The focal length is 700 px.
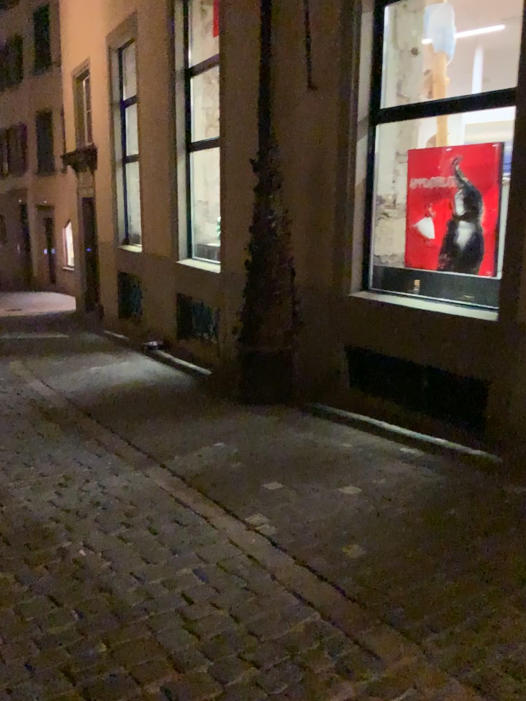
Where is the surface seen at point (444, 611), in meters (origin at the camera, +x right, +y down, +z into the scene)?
(0.68, 0.98, 2.61)

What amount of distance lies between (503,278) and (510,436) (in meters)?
0.99

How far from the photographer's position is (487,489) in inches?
148

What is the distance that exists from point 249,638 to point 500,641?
87 cm

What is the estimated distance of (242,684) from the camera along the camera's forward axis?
222cm

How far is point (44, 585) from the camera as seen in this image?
9.17 feet

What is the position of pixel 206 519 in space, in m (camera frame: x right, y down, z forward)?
(-0.29, 0.86, 3.55)

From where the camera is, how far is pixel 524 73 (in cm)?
408

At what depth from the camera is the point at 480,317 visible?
15.0 ft

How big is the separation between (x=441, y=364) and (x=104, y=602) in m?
2.99

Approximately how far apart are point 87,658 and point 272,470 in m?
2.01

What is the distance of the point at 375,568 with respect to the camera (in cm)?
296

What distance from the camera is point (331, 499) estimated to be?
12.2 feet

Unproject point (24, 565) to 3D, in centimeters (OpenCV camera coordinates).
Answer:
(-102, 92, 297)

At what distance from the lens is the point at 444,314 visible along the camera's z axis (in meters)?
4.79

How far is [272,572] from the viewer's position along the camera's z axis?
2.97m
